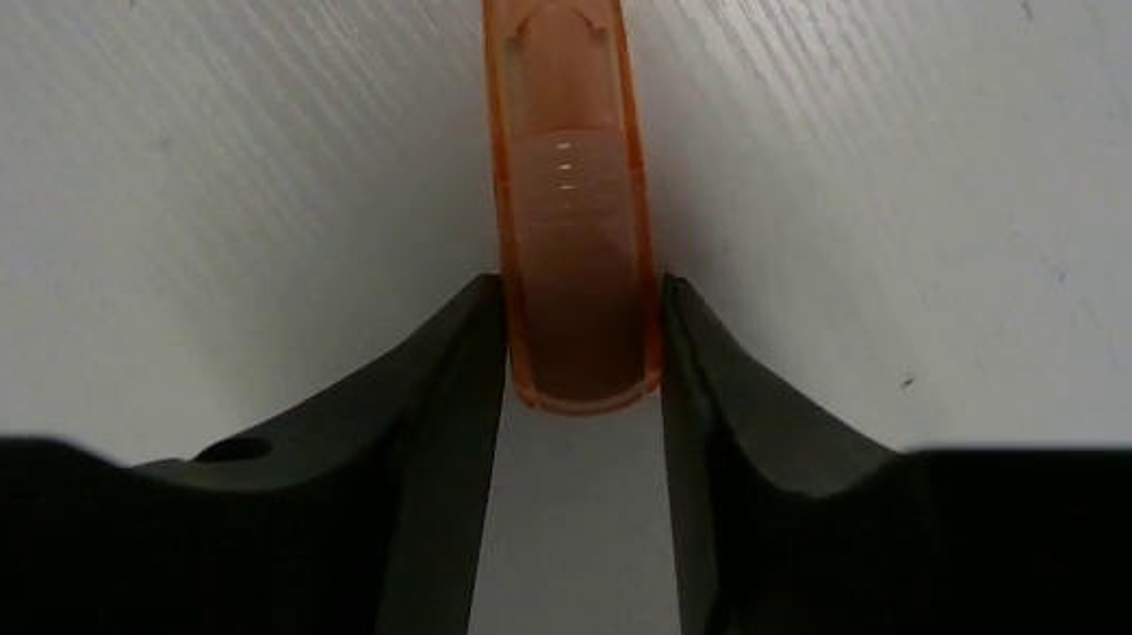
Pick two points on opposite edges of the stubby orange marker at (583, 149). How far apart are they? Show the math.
Actual span ≈ 2.4 cm
Endpoints: (495, 159), (639, 144)
Apparent span = sqrt((639 - 495)^2 + (159 - 144)^2) = 145 px
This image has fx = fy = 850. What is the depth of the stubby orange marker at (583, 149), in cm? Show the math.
Depth = focal length * actual span / apparent span = 850 * 2.4 / 145 = 14.1 cm
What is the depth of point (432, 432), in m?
0.087
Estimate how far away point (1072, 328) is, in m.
0.153
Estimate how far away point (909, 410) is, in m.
0.156
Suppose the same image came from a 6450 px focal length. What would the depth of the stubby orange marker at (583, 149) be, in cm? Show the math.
Depth = focal length * actual span / apparent span = 6450 * 2.4 / 145 = 106.8 cm
